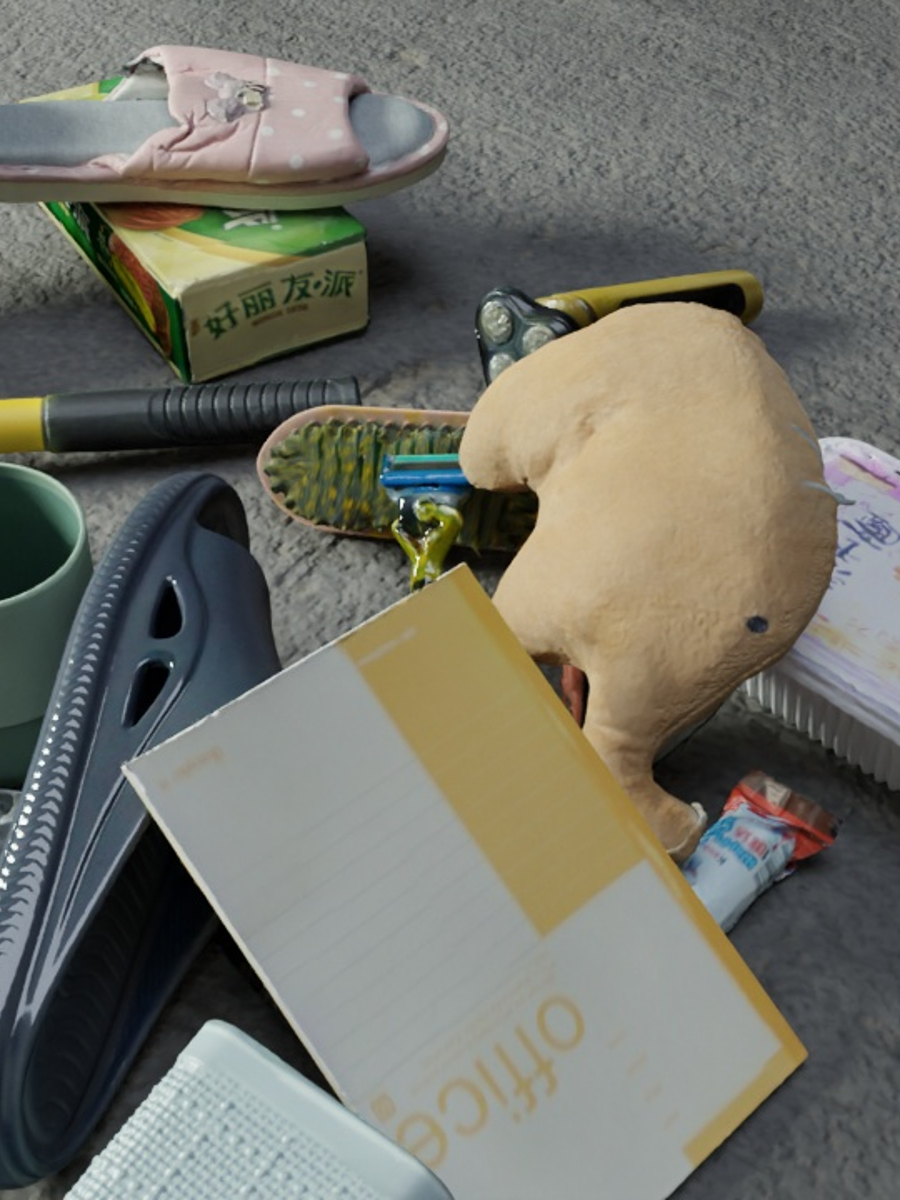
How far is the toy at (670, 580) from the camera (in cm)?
57.5
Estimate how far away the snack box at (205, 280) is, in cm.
86.5
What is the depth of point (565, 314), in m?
0.77
